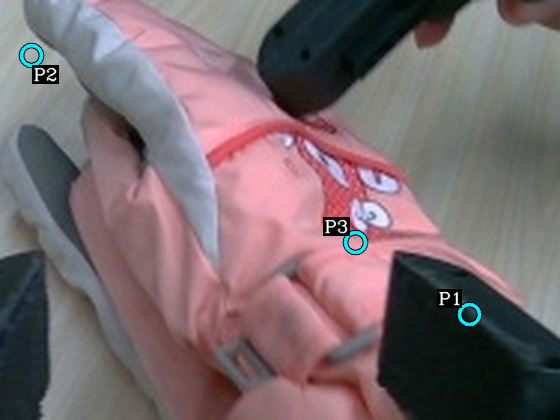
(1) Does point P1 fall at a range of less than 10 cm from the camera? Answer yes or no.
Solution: Yes.
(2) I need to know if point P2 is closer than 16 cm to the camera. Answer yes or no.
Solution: No.
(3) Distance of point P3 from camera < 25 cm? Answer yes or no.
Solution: Yes.
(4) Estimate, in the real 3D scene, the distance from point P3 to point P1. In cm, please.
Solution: 10.1
